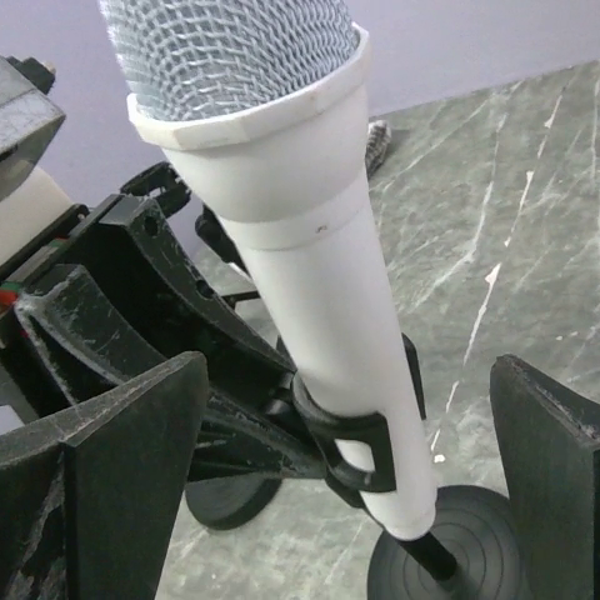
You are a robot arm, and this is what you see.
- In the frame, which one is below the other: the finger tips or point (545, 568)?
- Point (545, 568).
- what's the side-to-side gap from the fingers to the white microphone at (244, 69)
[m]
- 0.016 meters to the left.
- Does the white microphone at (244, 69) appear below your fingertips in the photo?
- No.
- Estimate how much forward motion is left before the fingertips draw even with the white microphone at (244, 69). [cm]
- 0.9 centimeters.
